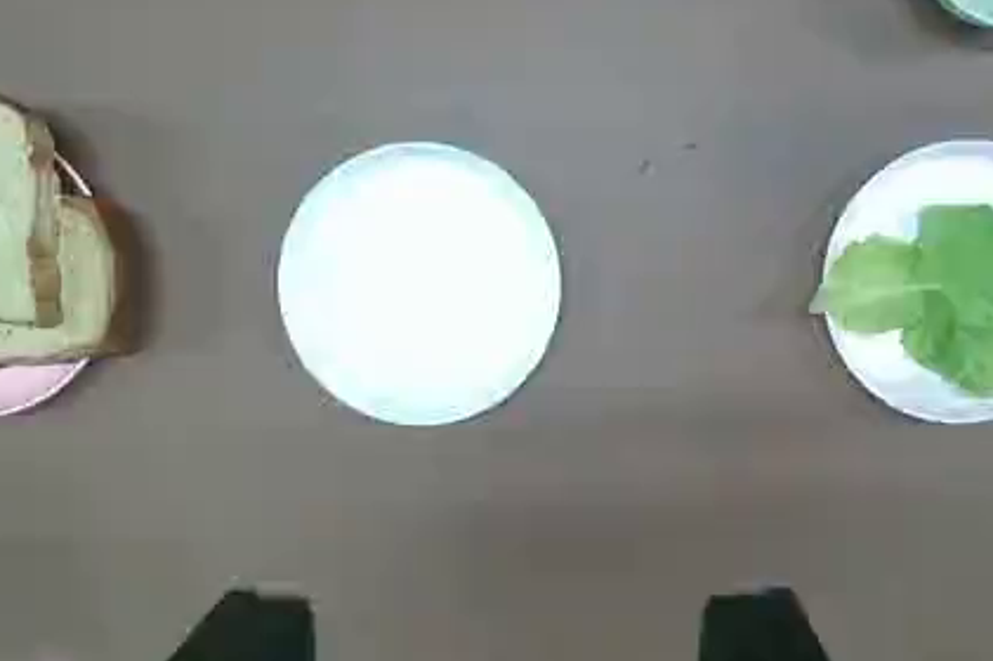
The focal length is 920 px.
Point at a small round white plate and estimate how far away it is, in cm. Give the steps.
Pixel: (418, 286)
Edge pixels: (279, 283), (560, 283)
Size in pixels = 560 - 279 = 281 px
Physical size ≈ 18.4 cm
Depth = focal length × physical size / size in pixels = 920 × 18.4 / 281 = 60.2 cm
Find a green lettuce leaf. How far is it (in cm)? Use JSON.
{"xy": [970, 293], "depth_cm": 59.8}
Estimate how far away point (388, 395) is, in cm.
60.9
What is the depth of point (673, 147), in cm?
60.4
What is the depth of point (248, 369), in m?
0.623
